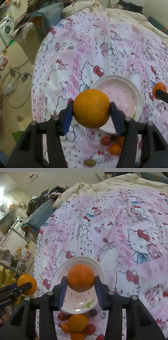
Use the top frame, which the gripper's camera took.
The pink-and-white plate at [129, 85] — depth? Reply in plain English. 261 millimeters, roughly.
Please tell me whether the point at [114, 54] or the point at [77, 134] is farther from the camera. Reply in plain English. The point at [114, 54] lies farther out.
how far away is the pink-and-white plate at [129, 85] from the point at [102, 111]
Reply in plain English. Straight line: 224 millimeters.
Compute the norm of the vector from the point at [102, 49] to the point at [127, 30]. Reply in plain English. It's about 367 millimeters.
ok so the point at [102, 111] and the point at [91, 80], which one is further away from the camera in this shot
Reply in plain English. The point at [91, 80] is further.
